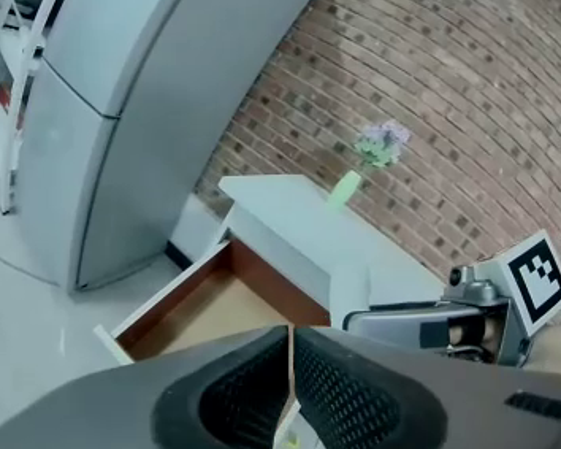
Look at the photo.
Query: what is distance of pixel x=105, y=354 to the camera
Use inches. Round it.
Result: roughly 27 inches
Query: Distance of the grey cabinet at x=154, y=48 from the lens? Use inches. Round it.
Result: roughly 18 inches
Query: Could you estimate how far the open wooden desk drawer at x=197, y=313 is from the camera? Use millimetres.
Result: roughly 494 millimetres
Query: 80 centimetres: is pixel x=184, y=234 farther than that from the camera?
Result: yes
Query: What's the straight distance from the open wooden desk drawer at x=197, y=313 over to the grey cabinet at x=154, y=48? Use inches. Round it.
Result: roughly 24 inches
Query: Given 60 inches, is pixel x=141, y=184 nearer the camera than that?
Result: yes
